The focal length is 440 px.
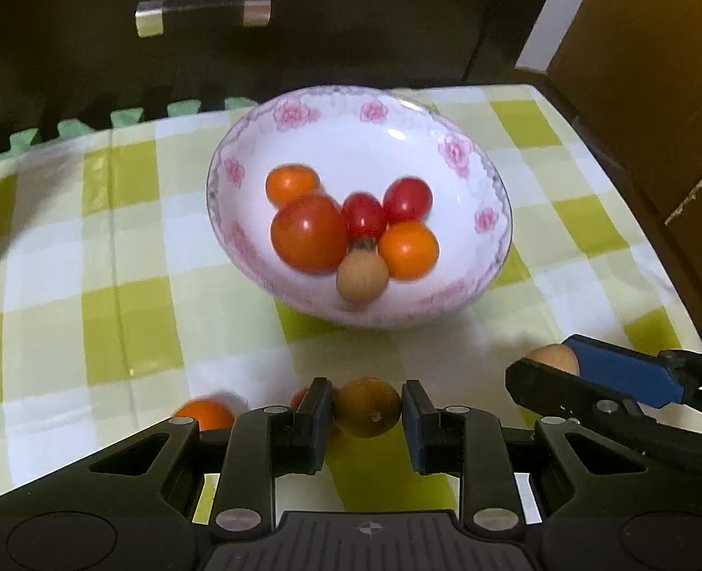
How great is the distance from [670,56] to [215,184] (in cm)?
77.2

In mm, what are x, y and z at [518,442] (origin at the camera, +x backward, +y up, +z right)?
(-92, -37, 39)

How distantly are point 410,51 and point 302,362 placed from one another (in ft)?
0.859

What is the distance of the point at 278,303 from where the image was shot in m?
0.240

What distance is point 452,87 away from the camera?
35.5cm

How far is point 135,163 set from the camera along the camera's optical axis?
26.7 cm

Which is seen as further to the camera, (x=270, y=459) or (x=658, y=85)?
(x=658, y=85)

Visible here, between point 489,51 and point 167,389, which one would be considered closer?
point 167,389

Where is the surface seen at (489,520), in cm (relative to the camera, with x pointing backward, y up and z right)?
(-5.9, -3.7, 2.1)

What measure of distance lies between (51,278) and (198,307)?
99 millimetres

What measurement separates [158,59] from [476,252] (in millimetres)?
261

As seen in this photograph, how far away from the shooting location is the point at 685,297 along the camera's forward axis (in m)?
0.589

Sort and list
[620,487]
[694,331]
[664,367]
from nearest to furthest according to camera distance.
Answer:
[620,487]
[664,367]
[694,331]

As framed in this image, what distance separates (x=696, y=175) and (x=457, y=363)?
0.639m

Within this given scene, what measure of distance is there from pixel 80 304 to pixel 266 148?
15.2 centimetres

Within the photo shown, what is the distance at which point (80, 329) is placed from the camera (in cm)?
20.8

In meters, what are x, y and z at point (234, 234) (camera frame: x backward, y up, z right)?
(-0.226, 0.027, -0.062)

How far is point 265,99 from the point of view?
327 mm

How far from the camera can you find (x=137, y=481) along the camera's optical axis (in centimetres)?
6.7

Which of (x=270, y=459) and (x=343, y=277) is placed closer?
(x=270, y=459)

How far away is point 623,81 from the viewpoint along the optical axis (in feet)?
2.116

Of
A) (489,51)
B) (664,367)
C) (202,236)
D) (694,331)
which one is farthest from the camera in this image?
(489,51)

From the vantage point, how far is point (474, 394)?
23.2 centimetres
